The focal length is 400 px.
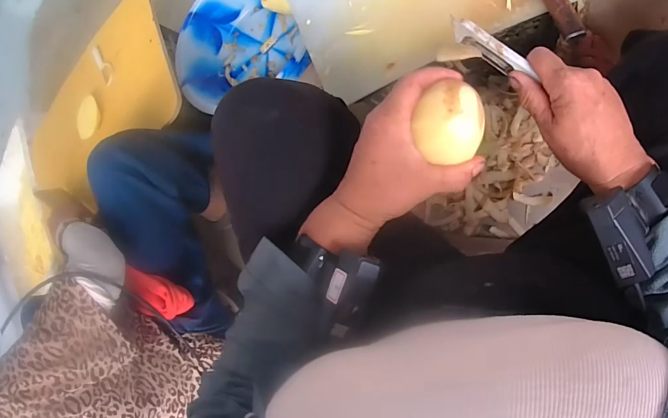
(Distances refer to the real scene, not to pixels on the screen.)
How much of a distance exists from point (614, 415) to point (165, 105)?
29.30 inches

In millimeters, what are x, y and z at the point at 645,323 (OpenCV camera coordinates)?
(233, 87, 230)

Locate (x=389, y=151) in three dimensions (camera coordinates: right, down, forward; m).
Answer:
(0.041, -0.043, 0.301)

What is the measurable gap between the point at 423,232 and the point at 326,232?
0.121 meters

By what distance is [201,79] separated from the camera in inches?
34.03

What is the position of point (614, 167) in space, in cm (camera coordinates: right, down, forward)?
(19.6, -3.4, 23.6)

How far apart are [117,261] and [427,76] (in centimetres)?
46.6

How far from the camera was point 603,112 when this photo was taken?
0.781 feet

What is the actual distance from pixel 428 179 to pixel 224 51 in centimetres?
83.1

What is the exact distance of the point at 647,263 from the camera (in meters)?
0.207

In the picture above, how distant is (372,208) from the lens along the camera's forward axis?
310mm

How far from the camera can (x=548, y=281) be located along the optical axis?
269 mm

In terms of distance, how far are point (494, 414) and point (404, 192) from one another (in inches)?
7.14

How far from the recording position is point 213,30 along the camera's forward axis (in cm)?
90.6

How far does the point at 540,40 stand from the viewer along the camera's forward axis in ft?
1.994

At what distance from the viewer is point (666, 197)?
21.1cm

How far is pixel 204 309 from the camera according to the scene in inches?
26.30
